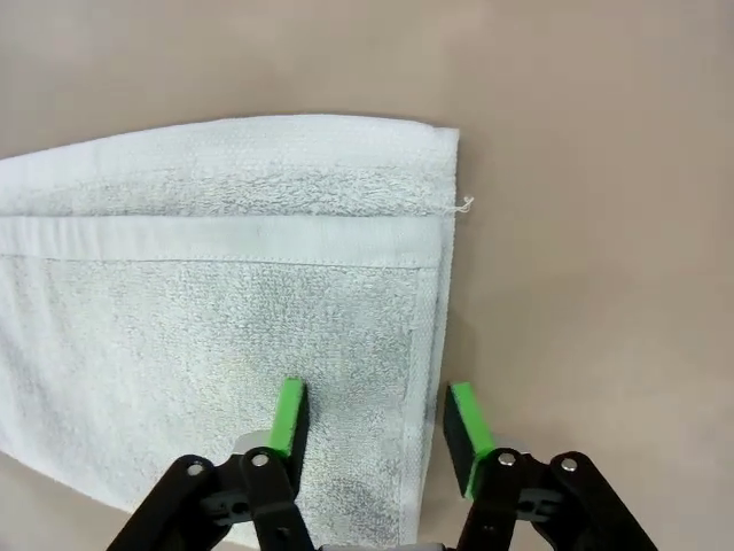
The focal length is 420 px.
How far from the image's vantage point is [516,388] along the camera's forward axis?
149 millimetres

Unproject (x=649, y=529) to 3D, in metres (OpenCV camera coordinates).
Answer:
(0.156, 0.137, 0.165)

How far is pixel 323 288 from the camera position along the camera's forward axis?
144 millimetres

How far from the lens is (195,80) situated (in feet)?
0.432

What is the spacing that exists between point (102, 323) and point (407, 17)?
17.7cm

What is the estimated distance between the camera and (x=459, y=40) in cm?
11.9

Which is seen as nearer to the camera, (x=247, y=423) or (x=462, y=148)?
(x=462, y=148)

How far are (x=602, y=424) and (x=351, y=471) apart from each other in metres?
0.108

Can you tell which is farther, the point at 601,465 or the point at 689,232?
the point at 601,465

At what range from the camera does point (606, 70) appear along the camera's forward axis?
0.115m

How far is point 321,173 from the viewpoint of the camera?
0.135 m

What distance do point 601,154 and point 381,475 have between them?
0.494ft

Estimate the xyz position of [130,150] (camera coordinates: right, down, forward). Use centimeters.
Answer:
(-9.5, -5.3, 14.0)

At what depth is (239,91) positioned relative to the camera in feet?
0.432

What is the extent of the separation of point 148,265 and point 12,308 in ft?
0.372

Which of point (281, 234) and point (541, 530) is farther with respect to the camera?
point (281, 234)

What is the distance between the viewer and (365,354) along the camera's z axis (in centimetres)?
14.9

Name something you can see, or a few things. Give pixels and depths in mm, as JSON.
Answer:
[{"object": "off-white towel", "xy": [219, 299], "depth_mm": 151}]
